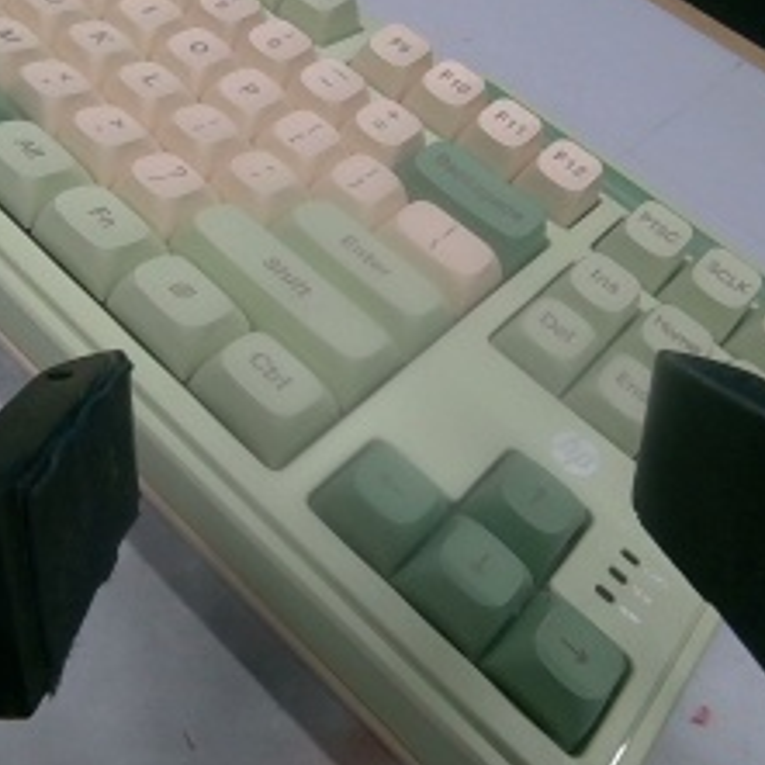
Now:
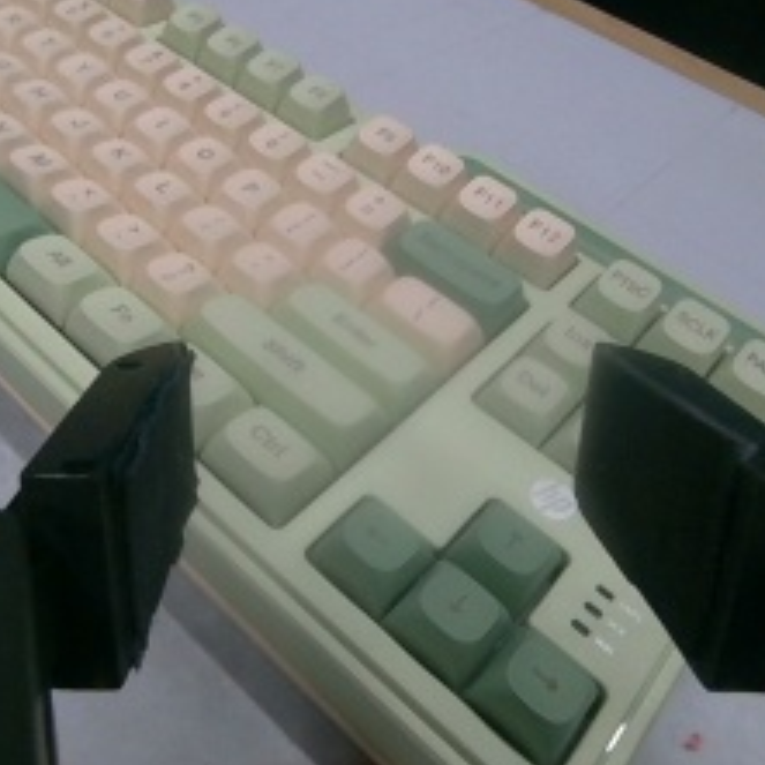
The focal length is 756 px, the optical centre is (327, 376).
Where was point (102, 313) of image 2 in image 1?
[78, 214]
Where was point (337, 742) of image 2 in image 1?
[331, 708]
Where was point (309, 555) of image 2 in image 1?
[312, 502]
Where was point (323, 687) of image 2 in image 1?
[322, 649]
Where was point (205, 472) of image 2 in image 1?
[193, 406]
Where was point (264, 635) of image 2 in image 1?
[256, 589]
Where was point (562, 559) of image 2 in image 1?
[586, 518]
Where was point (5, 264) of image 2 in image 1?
out of view
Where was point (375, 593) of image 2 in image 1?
[386, 548]
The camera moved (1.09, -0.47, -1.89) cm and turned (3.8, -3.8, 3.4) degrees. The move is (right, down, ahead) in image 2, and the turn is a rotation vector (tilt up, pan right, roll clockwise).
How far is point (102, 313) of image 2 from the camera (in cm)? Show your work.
Match in image 1: (78, 214)
Lens distortion: small
With the camera's turn undone = (78, 214) rotated by (-3.8, 3.8, -3.4) degrees = (128, 281)
Disparity in y = 281 - 313 = -32 px
Pixels from centre = 281 - 376 = -95 px
Depth = (focal length · move down - pixels from centre · move ahead) / disparity = (756 · (-0.47) - (-95) · (-1.89)) / (-32) = (-355.32 - 179.55) / (-32) = -534.87 / (-32) = 16.7 cm
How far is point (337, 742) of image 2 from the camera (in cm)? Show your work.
Match in image 1: (331, 708)
Lens distortion: small
With the camera's turn undone = (331, 708) rotated by (-3.8, 3.8, -3.4) degrees = (404, 769)
Disparity in x = 404 - 337 = 67 px
Pixels from centre = 404 - 327 = 77 px
Depth = (focal length · move right - pixels from centre · move ahead) / disparity = (756 · 1.09 - 77 · (-1.89)) / 67 = (824.04 - (-145.53)) / 67 = 969.57 / 67 = 14.5 cm
